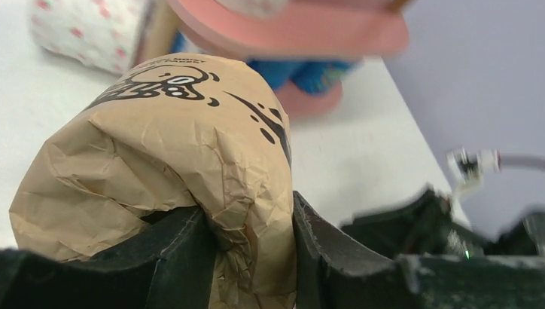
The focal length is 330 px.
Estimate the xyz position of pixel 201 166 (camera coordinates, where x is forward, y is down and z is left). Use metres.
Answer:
(0.096, 0.004, 0.021)

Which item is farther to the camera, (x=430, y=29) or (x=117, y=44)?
(x=430, y=29)

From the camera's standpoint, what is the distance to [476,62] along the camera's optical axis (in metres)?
0.70

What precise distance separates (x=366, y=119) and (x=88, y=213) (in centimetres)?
65.5

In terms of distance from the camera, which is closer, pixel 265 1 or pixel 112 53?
pixel 265 1

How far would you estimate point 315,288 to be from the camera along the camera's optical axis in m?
0.07

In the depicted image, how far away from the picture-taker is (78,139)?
3.96 inches

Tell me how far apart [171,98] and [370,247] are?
0.35 meters

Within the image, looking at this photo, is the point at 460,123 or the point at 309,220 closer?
the point at 309,220

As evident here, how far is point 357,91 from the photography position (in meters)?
0.73

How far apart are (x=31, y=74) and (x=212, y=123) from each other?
16.96 inches

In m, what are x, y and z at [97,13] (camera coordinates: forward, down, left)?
(0.375, -0.164, 0.205)

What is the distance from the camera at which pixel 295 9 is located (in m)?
0.40

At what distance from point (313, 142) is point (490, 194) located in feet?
1.37

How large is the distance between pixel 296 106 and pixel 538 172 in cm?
48.5

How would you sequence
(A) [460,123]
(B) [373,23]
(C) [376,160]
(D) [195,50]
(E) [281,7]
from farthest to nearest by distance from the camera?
(A) [460,123], (C) [376,160], (B) [373,23], (D) [195,50], (E) [281,7]

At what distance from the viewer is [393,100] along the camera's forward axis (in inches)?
30.90

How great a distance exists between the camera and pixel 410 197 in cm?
66.0

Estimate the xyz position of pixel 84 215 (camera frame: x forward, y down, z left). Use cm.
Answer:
(10.7, 2.1, 6.3)

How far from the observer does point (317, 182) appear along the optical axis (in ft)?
1.83

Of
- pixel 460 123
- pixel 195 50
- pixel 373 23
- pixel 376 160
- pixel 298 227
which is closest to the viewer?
pixel 298 227

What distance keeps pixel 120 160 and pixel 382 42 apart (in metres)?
0.45

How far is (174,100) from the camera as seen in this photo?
0.353 ft
